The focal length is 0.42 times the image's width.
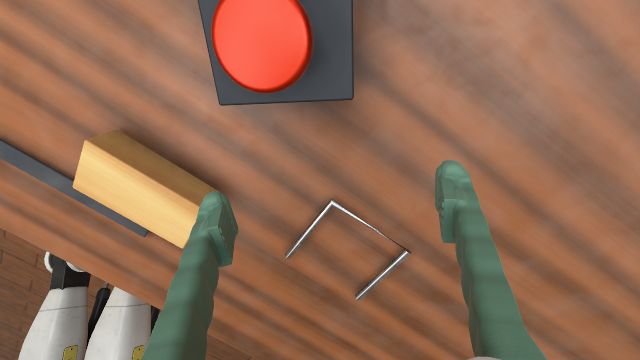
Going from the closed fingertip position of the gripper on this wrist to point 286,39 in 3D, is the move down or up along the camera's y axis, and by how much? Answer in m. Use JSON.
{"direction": "up", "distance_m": 0.086}

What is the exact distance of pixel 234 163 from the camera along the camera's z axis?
0.931ft

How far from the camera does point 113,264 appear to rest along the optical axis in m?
0.366

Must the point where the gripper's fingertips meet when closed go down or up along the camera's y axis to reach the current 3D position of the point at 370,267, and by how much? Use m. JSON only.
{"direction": "down", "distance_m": 0.089}

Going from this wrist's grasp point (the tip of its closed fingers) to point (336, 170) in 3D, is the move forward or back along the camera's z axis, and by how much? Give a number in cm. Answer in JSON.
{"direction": "forward", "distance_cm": 9.8}

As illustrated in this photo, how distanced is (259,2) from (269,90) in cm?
4.3

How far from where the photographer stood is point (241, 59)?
15.5cm

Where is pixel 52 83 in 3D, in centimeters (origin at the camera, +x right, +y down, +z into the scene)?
(-25.6, -9.2, 26.9)

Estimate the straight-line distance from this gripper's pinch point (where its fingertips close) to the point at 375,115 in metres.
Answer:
0.108

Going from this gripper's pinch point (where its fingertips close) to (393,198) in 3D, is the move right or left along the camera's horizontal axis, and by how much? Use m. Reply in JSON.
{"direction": "right", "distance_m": 0.067}

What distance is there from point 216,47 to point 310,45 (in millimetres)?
52

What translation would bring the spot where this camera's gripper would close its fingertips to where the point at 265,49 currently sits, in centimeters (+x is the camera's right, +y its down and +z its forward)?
(-3.6, -8.2, -2.5)

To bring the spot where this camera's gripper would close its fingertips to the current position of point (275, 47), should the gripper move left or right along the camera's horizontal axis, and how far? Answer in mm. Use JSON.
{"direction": "left", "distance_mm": 31}

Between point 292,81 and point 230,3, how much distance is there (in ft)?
0.159

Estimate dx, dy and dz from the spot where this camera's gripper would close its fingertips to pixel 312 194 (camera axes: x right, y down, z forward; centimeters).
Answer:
(-1.4, 0.3, 11.3)

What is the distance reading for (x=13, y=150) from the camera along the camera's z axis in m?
0.299

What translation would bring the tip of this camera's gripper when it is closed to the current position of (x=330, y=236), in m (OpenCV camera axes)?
(0.005, 0.051, 0.133)

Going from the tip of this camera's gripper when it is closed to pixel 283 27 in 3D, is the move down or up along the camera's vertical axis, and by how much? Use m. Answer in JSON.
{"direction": "up", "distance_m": 0.091}

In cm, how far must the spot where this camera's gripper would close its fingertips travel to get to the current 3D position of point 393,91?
12.0

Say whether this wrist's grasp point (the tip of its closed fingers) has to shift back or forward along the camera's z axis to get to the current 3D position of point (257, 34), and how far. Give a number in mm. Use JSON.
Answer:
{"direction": "back", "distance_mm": 27}
